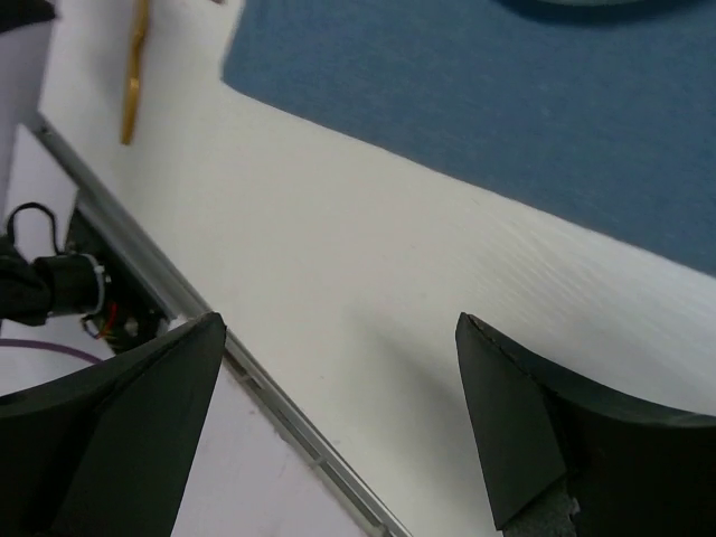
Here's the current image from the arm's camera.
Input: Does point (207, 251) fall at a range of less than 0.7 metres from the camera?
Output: yes
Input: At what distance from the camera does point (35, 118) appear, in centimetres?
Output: Roughly 59.2 centimetres.
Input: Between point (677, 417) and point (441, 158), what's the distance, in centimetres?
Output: It's about 20.7 centimetres.
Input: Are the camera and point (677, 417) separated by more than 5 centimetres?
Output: yes
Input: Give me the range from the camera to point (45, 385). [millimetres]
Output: Close to 81 millimetres.
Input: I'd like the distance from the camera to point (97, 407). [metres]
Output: Approximately 0.077 metres.
